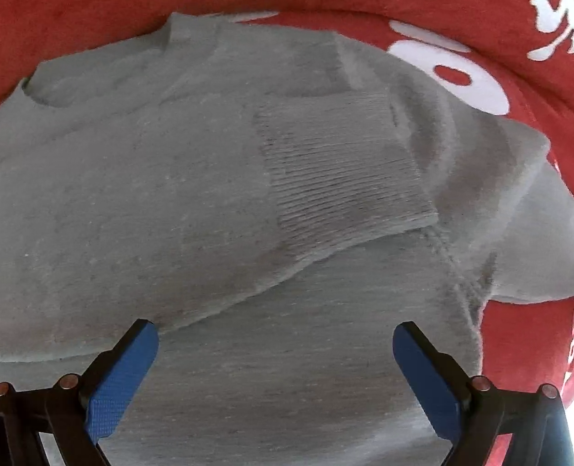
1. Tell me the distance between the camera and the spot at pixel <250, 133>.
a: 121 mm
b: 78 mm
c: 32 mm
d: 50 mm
a: 121 mm
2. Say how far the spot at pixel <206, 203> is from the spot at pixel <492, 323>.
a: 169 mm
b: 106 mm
a: 169 mm
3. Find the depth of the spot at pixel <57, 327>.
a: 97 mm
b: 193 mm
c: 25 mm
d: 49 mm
a: 97 mm
